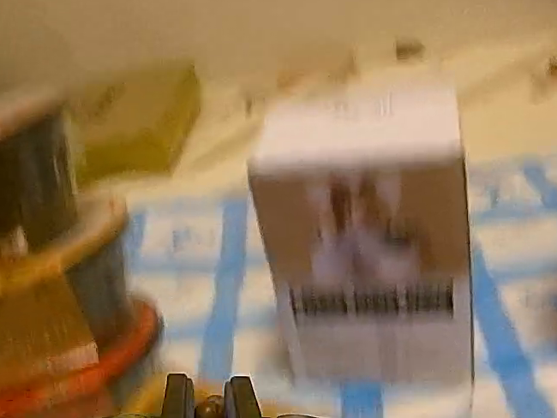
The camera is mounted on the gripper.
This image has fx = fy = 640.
The longest visible dimension of the white box at (358,181) is 20.1 centimeters.
The real-world width of the white box at (358,181) is close to 13.1 centimeters.
By my estimate, the white box at (358,181) is 36.9 centimeters from the camera.
